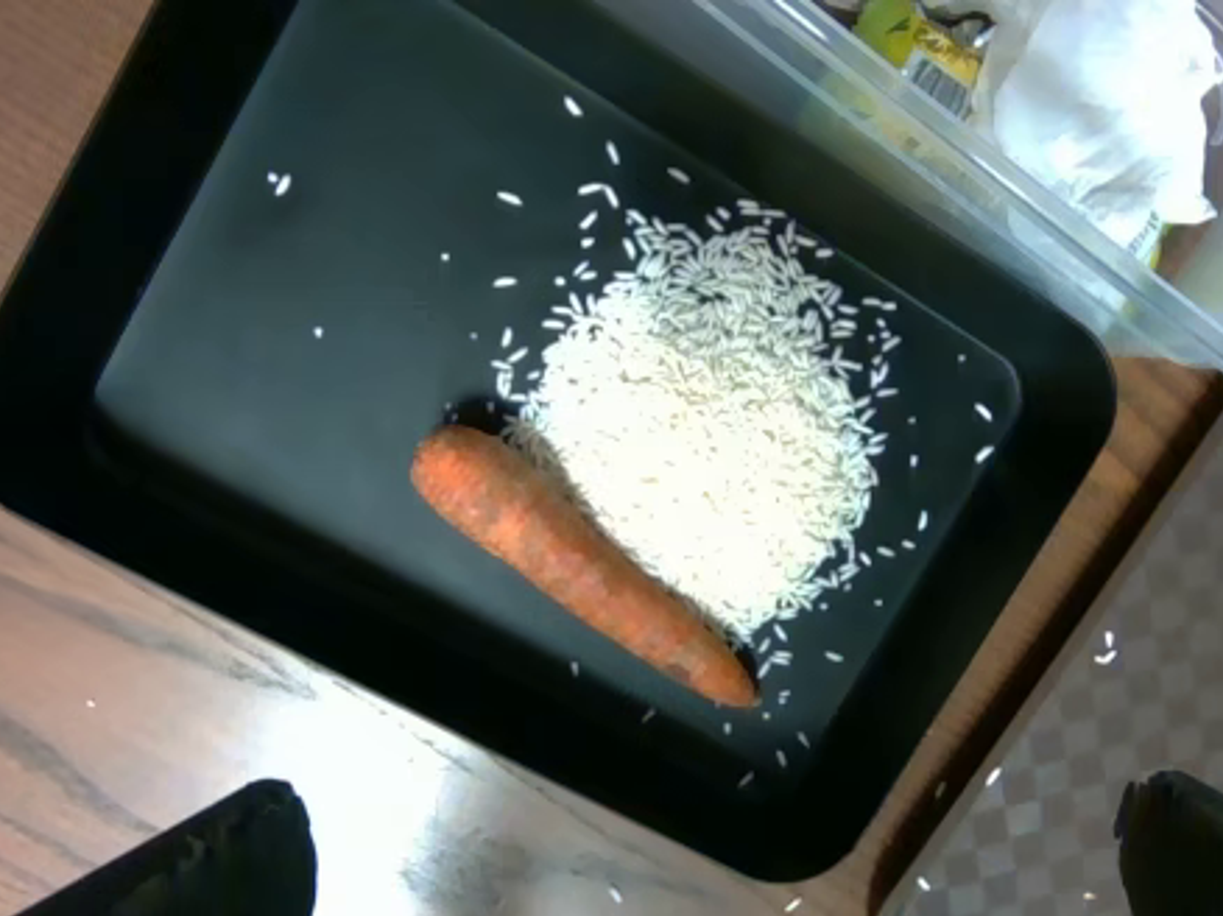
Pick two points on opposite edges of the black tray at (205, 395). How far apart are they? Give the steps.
True size ≈ 27.2 cm
Edges: (84, 149), (1001, 607)
Apparent size = √((1001 − 84)² + (607 − 149)²) = 1025 px
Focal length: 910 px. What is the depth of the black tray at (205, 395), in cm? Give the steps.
Depth = focal length × true size ÷ apparent size = 910 × 27.2 ÷ 1025 = 24.1 cm
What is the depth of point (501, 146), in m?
0.266
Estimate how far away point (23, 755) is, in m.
0.278
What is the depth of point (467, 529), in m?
0.257
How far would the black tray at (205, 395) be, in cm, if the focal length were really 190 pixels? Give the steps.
Depth = focal length × true size ÷ apparent size = 190 × 27.2 ÷ 1025 = 5.0 cm
